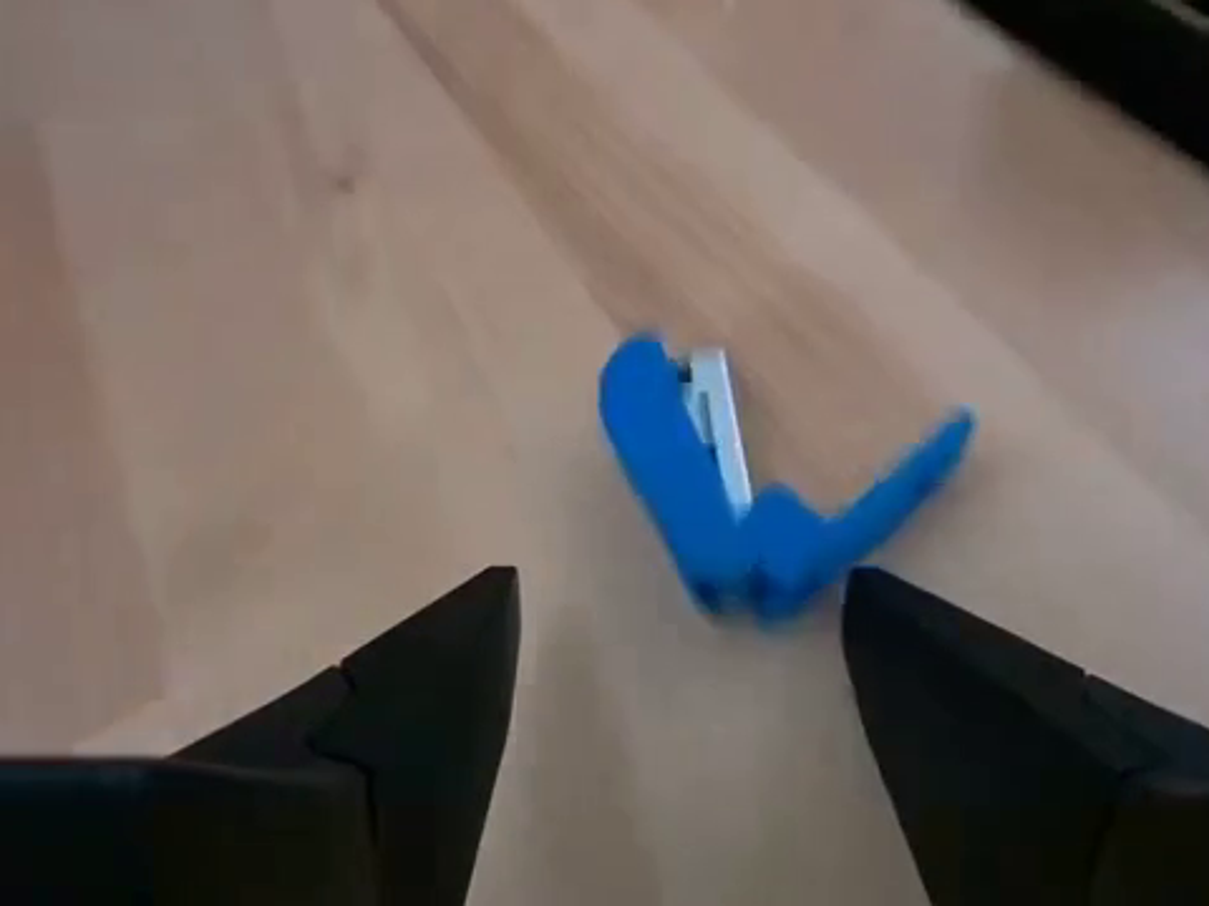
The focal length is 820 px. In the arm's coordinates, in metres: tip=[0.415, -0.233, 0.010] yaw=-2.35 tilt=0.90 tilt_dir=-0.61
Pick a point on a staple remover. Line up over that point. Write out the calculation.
Staple remover: at (741, 484)
Where the gripper would land: (696, 642)
Gap right in the picture ≈ 0.009 m
Gap up in the picture ≈ 0.022 m
Picture right, in the arm's axes = (cos(yaw), sin(yaw)) = (cos(-2.35), sin(-2.35)) = (-0.703, -0.711)
Picture up, in the arm's axes = (-sin(yaw), cos(yaw)) = (0.711, -0.703)
Move = gap right × picture right + gap up × picture up = 0.009 × (-0.703, -0.711) + 0.022 × (0.711, -0.703) = (0.009, -0.022) m
New position = tip + move = (0.415, -0.233) + (0.009, -0.022) = (0.424, -0.255) m
Length of the move = √(0.009² + (-0.022)²) = 0.024 m
Lined up already (within 0.02 m)? 0.024 ≥ 0.02, so no
